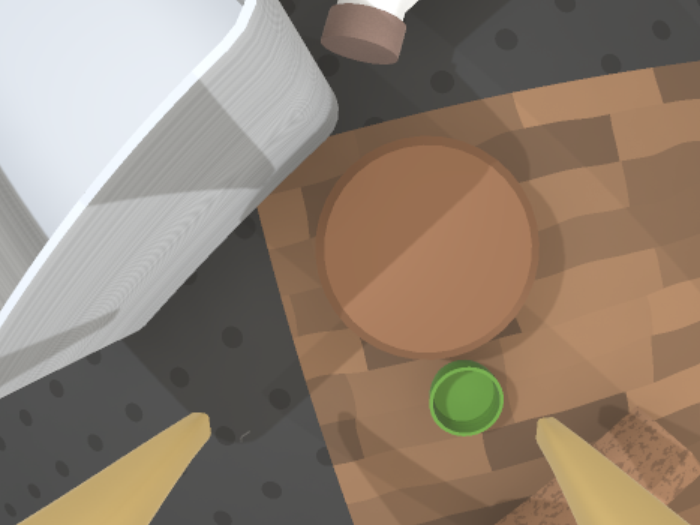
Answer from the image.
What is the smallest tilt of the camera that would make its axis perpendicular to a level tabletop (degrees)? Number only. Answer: 8
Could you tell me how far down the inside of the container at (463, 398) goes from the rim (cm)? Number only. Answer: 1.2
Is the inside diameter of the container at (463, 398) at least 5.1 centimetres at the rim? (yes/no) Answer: No.
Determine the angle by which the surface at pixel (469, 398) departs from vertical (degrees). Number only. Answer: 90
